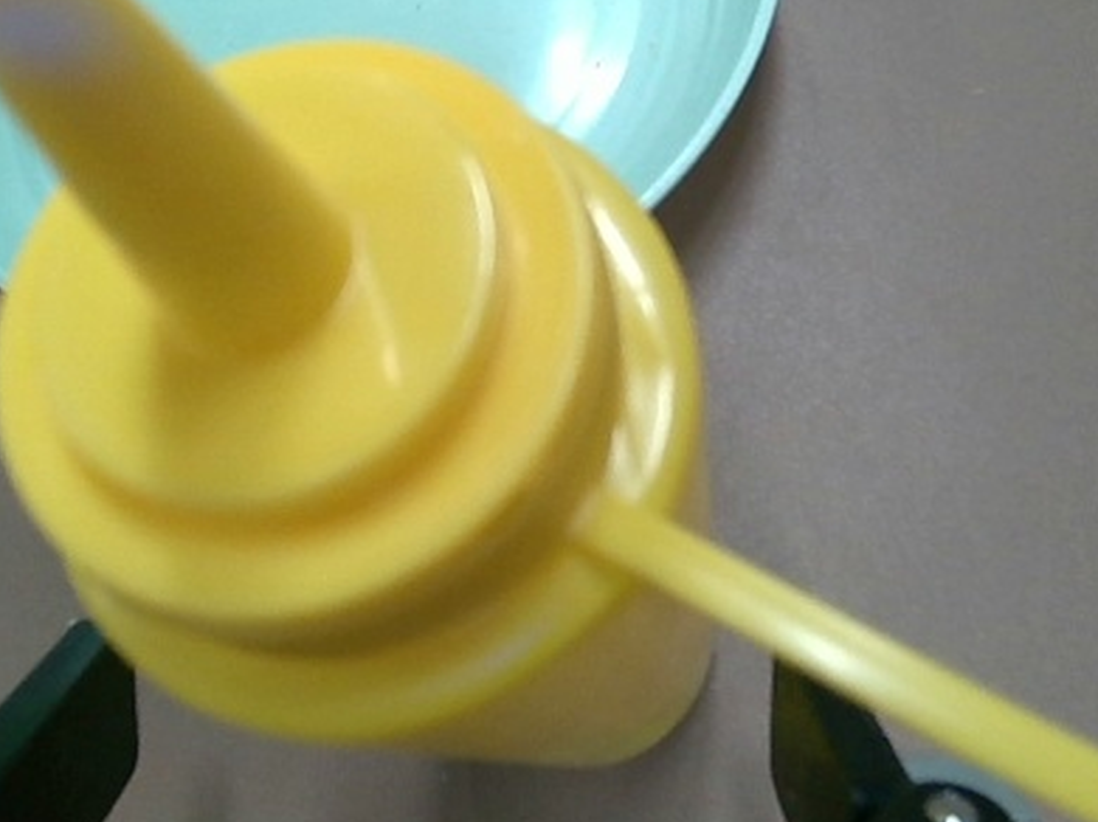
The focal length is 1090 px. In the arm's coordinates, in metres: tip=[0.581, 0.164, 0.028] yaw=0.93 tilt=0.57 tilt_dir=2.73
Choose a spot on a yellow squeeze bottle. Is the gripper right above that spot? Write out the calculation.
Yellow squeeze bottle: pixel (350, 395)
Going straight down, the gripper lands at: (464, 654)
Error right in the picture ≈ 0.018 m (measured parallel to the ground, though from here the point appears left of the landing spot)
Error up in the picture ≈ 0.002 m
Picture right, in the arm's axes = (cos(yaw), sin(yaw)) = (cos(0.93), sin(0.93)) = (0.598, 0.802)
Picture up, in the arm's axes = (-sin(yaw), cos(yaw)) = (-0.802, 0.598)
Move = error right × picture right + error up × picture up = 0.018 × (0.598, 0.802) + 0.002 × (-0.802, 0.598) = (0.009, 0.016) m
Target = tip + move = (0.581, 0.164) + (0.009, 0.016) = (0.590, 0.180) m
Distance to move = √(0.009² + 0.016²) = 0.018 m
Lined up (within 0.02 m)? 0.018 < 0.02, so yes
